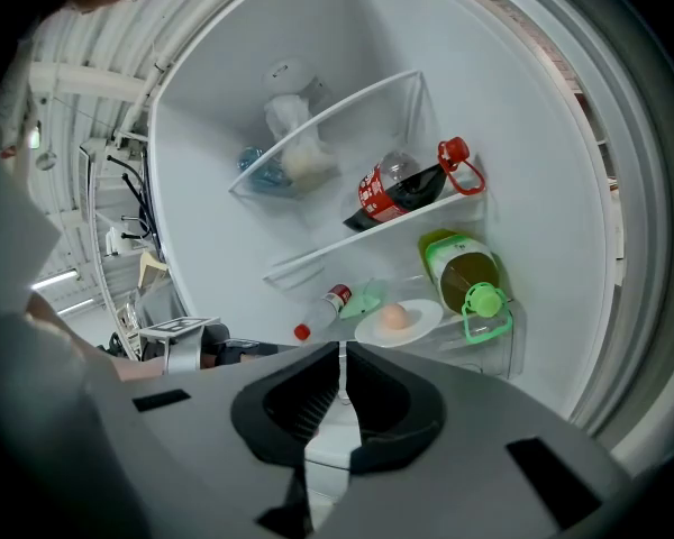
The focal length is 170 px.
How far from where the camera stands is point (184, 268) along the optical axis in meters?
0.199

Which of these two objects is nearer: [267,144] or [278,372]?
[278,372]

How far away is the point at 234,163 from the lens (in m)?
0.323

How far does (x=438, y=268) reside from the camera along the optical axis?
0.712 ft

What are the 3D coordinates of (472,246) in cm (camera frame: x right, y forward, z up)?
(18.4, 19.4, 3.0)

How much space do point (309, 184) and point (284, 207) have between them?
0.339 ft

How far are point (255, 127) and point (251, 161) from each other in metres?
0.184

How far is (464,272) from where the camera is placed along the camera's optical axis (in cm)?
18.6

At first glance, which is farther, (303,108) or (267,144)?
(267,144)

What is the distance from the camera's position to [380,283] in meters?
0.487

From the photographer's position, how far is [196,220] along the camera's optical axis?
0.229 metres

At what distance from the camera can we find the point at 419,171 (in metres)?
0.190

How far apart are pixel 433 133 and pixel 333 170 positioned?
319 mm

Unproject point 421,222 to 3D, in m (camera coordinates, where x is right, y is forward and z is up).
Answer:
(0.243, 0.447, 0.133)

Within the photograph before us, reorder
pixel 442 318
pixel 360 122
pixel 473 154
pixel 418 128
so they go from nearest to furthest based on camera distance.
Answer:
pixel 473 154, pixel 442 318, pixel 418 128, pixel 360 122

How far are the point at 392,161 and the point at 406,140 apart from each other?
280 mm

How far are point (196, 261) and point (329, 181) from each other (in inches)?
16.92

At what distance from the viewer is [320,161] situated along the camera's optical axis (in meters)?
0.361

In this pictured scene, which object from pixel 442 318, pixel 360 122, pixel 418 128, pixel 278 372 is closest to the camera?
pixel 278 372

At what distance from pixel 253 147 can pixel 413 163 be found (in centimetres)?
31.1

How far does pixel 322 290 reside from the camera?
0.520 metres

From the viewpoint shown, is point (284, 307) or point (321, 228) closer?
point (284, 307)

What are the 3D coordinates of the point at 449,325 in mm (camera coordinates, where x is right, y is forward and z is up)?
(168, 221, -84)
